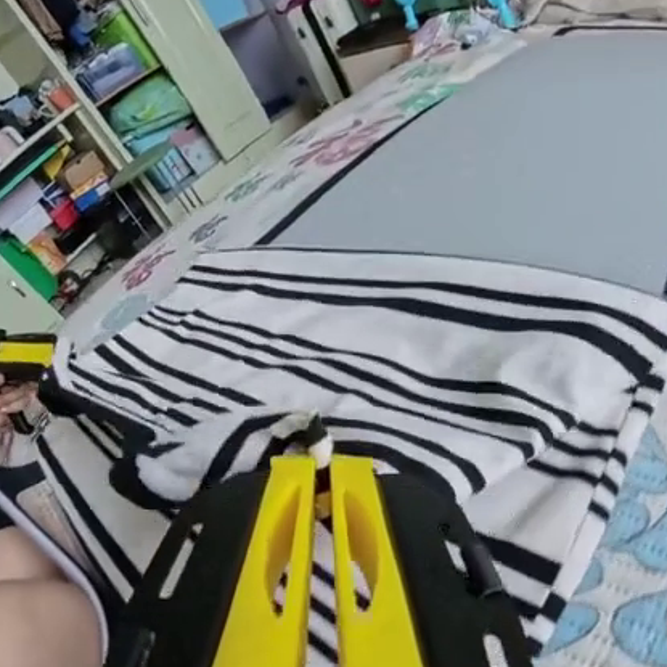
Given the spot at pixel (233, 85) and the spot at pixel (275, 238), the farther one from the lens is the spot at pixel (233, 85).
The camera is separated from the spot at pixel (97, 542) by 0.4 meters.
The nearer to the camera, of the spot at pixel (298, 122) and the spot at pixel (503, 230), is the spot at pixel (503, 230).
From the lens, the spot at pixel (57, 203) is about 3.0 meters away.
The distance from the camera to the spot at pixel (29, 147) is 2.6 meters.
The segment joining the spot at pixel (29, 147) and the spot at pixel (275, 238) has a length of 2.8 meters.
